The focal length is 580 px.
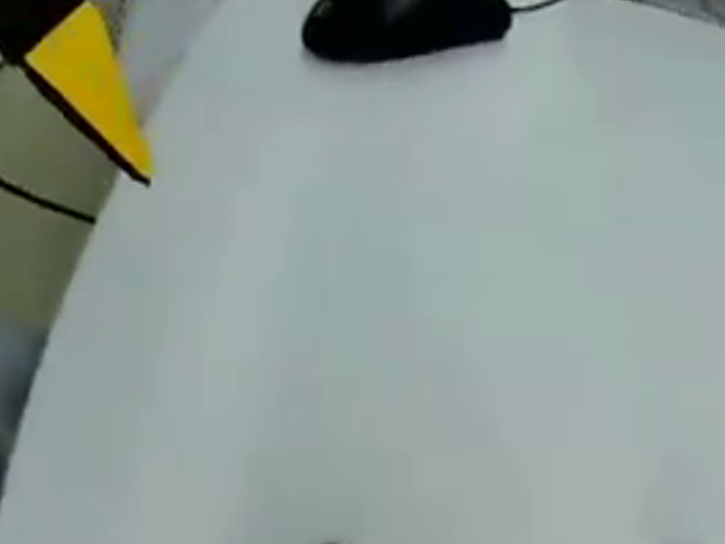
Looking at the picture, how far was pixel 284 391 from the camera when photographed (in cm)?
19.8

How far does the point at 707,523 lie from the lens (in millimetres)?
161

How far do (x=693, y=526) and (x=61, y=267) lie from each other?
4.104 ft

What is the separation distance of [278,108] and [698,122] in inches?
8.40

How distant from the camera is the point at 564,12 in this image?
1.046 feet

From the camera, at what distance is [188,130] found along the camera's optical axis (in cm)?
27.8

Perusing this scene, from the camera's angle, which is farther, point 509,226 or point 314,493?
point 509,226

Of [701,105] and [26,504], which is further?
[701,105]

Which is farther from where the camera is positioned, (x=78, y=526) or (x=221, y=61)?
(x=221, y=61)

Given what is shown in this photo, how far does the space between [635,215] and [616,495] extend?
12.2 centimetres

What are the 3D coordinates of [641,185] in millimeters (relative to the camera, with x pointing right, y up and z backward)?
(123, 45, -241)

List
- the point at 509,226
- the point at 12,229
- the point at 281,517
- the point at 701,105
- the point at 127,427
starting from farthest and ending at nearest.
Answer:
the point at 12,229, the point at 701,105, the point at 509,226, the point at 127,427, the point at 281,517

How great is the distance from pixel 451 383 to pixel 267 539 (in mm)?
82

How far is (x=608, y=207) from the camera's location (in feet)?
0.769

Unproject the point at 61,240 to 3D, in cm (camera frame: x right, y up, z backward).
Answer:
(-66.6, 10.3, -118.7)

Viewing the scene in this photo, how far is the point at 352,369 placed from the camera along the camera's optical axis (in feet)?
0.660

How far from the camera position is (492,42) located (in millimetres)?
300

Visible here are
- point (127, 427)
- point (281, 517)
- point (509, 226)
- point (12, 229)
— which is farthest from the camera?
point (12, 229)

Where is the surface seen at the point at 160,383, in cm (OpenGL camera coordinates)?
(-7.5, -3.8, -20.4)

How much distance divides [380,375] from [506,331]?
0.159 ft

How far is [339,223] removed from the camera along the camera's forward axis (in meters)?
0.236

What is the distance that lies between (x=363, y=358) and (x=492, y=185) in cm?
9.6

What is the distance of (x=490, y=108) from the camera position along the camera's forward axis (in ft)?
0.885
